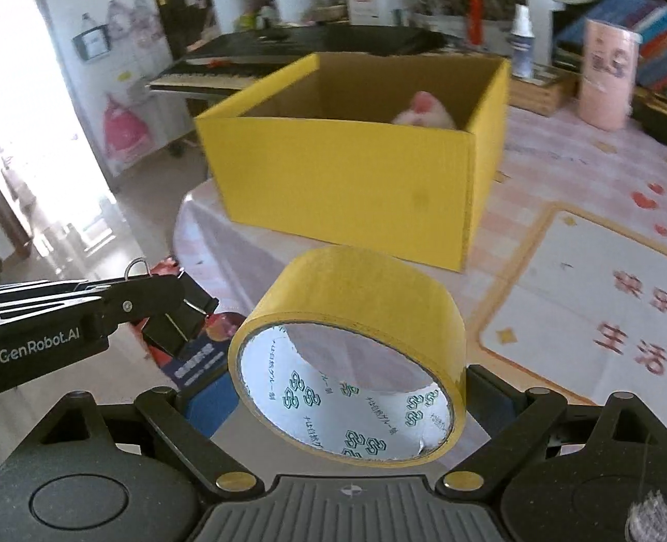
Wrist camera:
> Looking at this photo, what's the depth of the surface at column 304, row 87? No need to be exact.
422 mm
> Quick sanity check: the surface at column 115, row 460 more than 30 mm out from the camera? (yes/no)
yes
> Please compare the surface at column 534, row 419 and the surface at column 318, row 205 and say which is nearer to the camera.
the surface at column 534, row 419
> How far back from the lens is the surface at column 84, row 59? No need to be exact.
1696 mm
